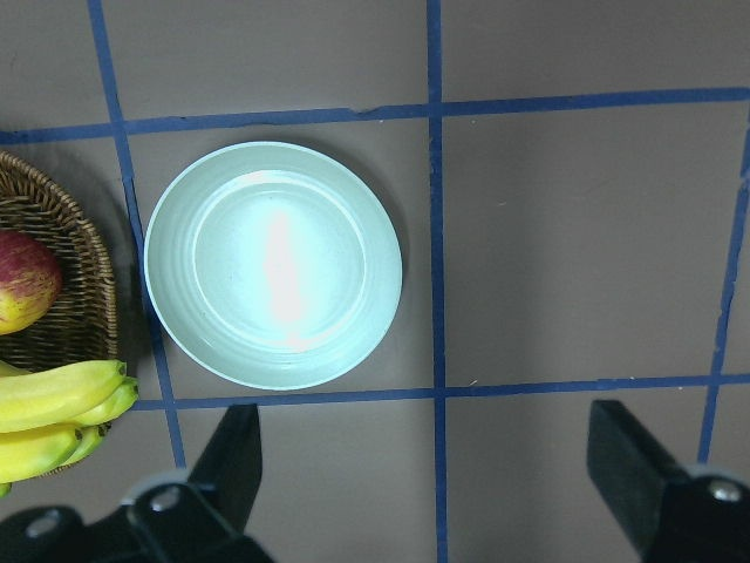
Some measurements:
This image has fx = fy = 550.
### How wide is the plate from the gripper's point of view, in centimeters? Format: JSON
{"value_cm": 19.4}

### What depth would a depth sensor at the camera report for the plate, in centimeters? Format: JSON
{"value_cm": 43.4}

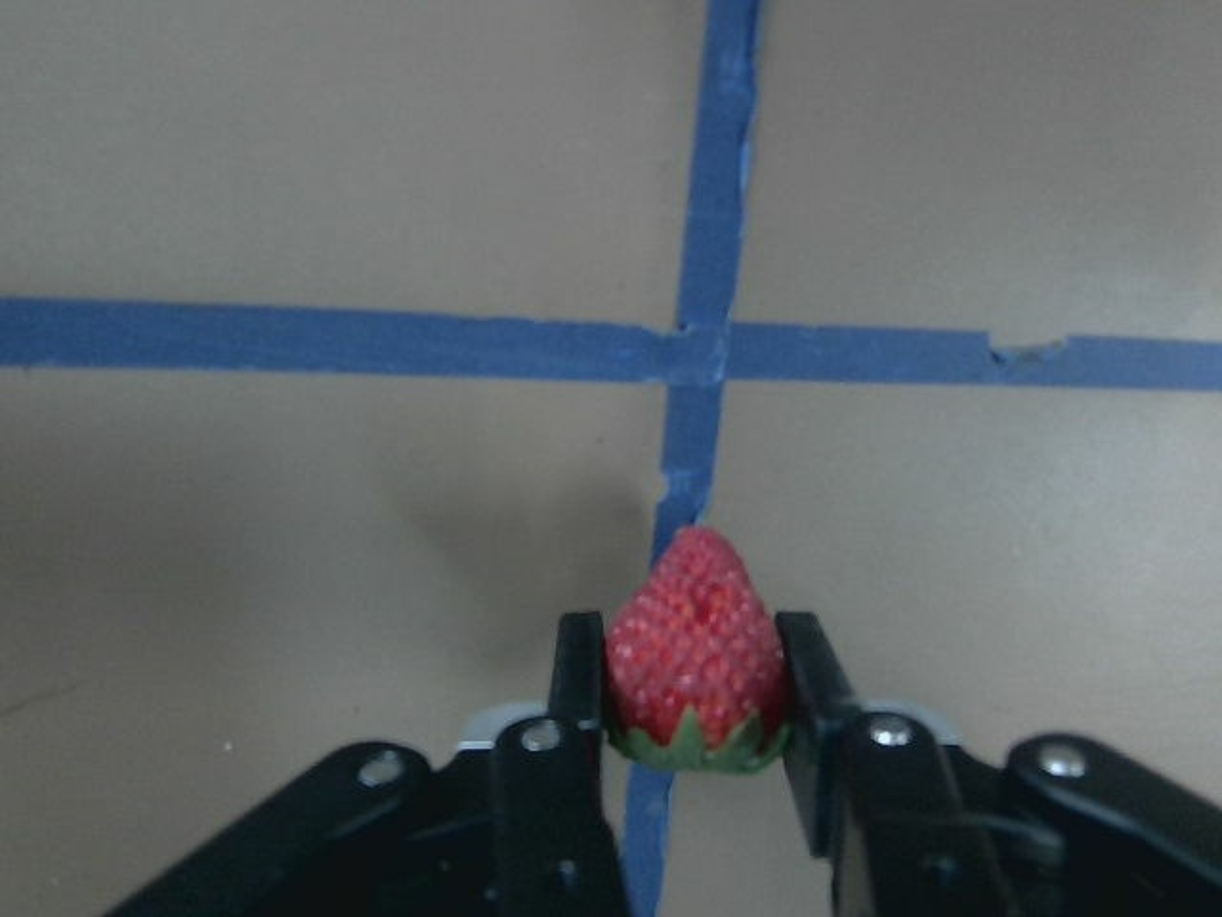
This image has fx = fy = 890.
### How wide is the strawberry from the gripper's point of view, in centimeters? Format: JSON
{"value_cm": 2.7}

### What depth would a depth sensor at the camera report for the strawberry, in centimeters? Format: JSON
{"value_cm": 13.5}

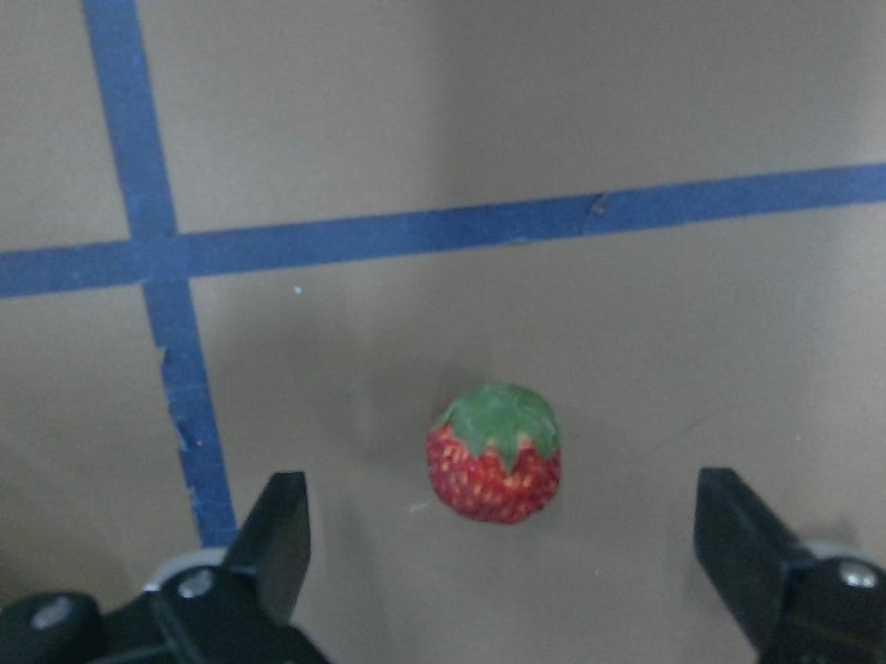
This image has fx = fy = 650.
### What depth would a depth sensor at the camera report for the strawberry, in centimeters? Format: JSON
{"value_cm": 14.1}

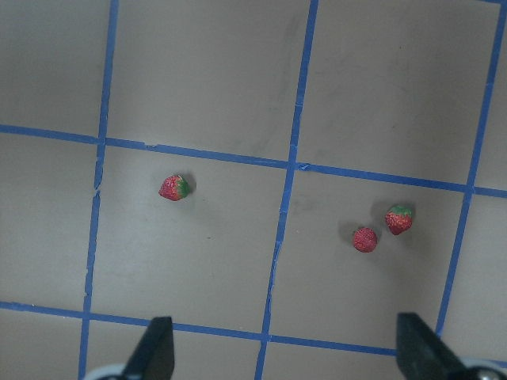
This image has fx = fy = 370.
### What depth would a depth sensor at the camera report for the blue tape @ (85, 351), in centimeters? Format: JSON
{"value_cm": 49.8}

